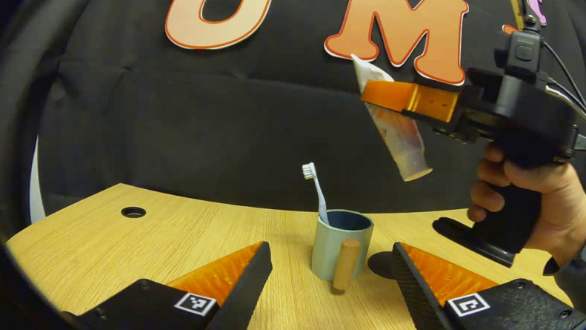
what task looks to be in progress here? A translucent tube is being moved with a hand-held gripper, probably to go in the cup.
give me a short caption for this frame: Tabletop handling with hand-held grippers
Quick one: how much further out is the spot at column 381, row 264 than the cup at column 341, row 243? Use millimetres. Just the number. 85
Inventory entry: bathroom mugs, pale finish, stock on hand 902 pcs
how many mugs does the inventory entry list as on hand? 902 pcs
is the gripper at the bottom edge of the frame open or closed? open
